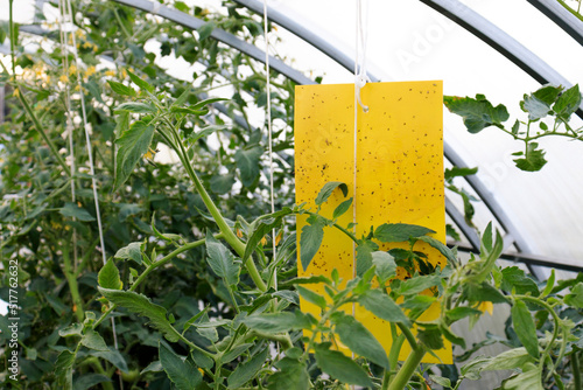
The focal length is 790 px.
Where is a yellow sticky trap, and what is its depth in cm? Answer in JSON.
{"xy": [377, 169], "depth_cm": 105.7}
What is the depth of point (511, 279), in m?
0.930
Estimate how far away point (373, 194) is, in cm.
105.6
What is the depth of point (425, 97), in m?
1.046
